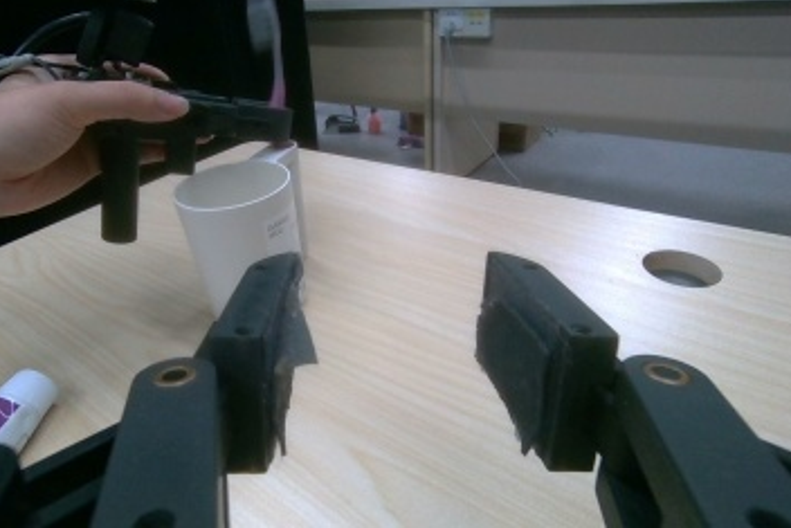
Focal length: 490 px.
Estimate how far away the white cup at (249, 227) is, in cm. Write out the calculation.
Actual span ≈ 7.3 cm
Edges: (190, 249), (300, 210)
Apparent span = √((300 − 190)² + (249 − 210)²) = 117 px
Depth = focal length × actual span / apparent span = 490 × 7.3 / 117 = 30.6 cm
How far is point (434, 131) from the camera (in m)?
1.707
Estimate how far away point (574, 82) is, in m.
1.443
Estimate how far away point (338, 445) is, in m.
0.253
